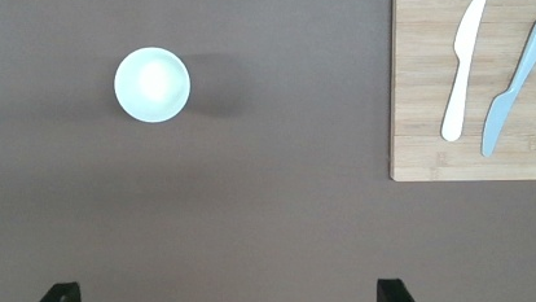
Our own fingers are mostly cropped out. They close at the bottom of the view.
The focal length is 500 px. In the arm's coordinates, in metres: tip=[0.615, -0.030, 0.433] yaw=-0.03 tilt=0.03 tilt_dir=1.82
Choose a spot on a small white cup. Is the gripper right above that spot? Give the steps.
Small white cup: at (150, 78)
Where the gripper would land: (253, 127)
Gap right in the picture ≈ -0.101 m
Gap up in the picture ≈ 0.061 m
Picture right, in the arm's axes = (cos(yaw), sin(yaw)) = (cos(-0.03), sin(-0.03)) = (1.000, -0.030)
Picture up, in the arm's axes = (-sin(yaw), cos(yaw)) = (0.030, 1.000)
Move = gap right × picture right + gap up × picture up = -0.101 × (1.000, -0.030) + 0.061 × (0.030, 1.000) = (-0.099, 0.064) m
Goal = tip + move = (0.615, -0.030) + (-0.099, 0.064) = (0.516, 0.034) m
Length of the move = √((-0.099)² + 0.064²) = 0.118 m
Lined up (within 0.02 m)? 0.118 ≥ 0.02, so no
